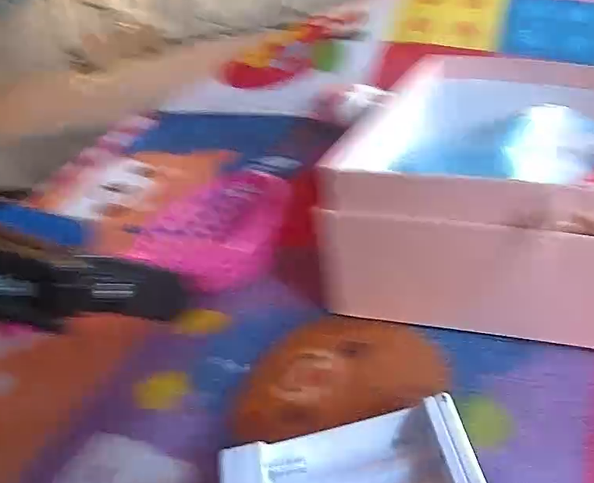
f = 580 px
1. Please compute the straight-line distance between the pink cardboard box at (563,280) and the point at (539,22). (in cm)
If something is missing from the image, reply "NOT_FOUND".
~36.2 cm.
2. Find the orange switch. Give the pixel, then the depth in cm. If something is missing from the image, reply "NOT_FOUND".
NOT_FOUND
